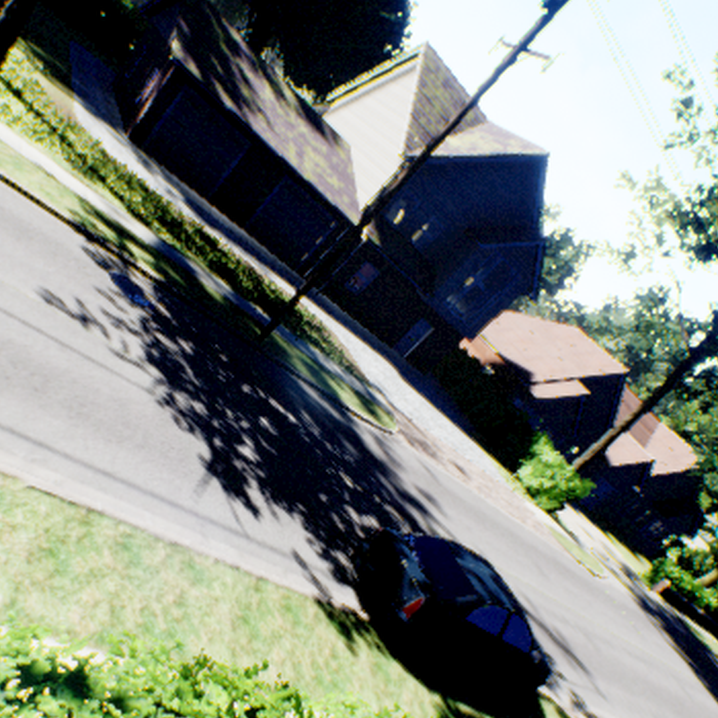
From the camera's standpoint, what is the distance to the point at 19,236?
11600mm

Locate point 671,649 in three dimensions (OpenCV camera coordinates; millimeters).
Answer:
(13628, 13006, 30010)

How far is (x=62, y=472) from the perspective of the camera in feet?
24.2

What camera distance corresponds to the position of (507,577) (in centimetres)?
1879

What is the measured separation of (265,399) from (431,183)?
66.0ft

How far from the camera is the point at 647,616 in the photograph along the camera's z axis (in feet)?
105

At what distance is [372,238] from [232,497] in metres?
22.5

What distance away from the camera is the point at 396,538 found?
10813 mm

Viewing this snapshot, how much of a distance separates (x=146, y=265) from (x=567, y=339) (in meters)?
35.7

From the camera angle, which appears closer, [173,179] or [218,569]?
[218,569]

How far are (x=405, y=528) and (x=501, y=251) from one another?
853 inches

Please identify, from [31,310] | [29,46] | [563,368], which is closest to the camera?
[31,310]

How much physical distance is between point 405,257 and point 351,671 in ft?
85.2

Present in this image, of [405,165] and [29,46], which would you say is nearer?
[29,46]

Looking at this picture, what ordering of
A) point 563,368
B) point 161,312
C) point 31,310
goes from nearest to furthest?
point 31,310
point 161,312
point 563,368

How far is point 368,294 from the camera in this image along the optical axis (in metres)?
34.2

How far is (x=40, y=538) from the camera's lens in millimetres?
6105

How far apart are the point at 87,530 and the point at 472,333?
31112 millimetres

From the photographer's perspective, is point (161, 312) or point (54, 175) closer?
point (161, 312)

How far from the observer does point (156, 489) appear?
8.66 metres

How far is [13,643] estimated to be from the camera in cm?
311

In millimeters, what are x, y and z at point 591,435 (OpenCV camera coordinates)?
(15194, 5492, 46561)

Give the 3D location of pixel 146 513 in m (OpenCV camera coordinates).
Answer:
(-2.77, 2.02, 8.04)
